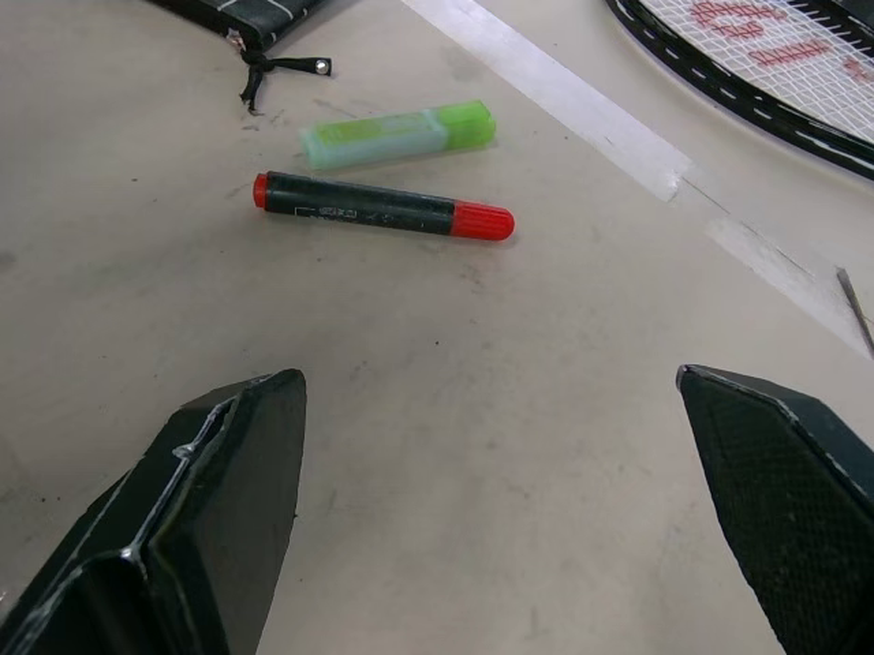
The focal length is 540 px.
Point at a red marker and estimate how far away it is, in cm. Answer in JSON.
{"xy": [287, 194], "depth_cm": 22.7}
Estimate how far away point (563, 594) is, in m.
0.168
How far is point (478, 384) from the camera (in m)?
0.208
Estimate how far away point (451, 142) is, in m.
0.279
